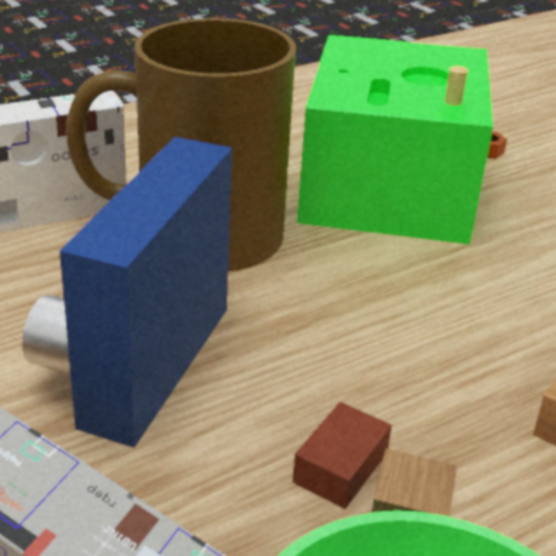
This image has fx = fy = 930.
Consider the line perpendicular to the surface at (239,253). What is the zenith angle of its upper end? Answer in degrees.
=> 90 degrees
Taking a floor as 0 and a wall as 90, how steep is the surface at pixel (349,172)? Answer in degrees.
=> 90 degrees
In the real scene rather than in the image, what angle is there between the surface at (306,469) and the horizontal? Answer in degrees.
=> 89 degrees
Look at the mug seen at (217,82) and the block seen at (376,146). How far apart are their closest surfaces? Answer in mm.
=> 9 mm
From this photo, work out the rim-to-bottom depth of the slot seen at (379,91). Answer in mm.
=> 9 mm
